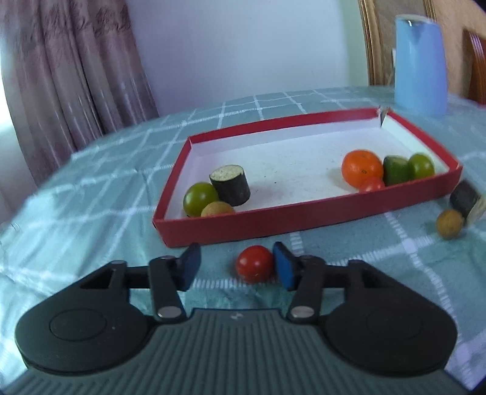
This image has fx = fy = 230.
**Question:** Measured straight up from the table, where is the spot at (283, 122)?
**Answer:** About 3 cm.

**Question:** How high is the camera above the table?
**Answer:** About 14 cm.

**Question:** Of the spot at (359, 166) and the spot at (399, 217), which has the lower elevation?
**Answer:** The spot at (399, 217).

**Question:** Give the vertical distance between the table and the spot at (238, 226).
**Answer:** About 2 cm.

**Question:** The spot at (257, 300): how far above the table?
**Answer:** About 0 cm.

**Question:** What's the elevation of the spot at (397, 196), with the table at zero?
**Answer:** About 2 cm.

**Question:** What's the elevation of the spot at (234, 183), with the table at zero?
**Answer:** About 3 cm.

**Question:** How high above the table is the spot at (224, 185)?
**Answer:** About 3 cm.

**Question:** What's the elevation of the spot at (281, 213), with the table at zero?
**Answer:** About 3 cm.

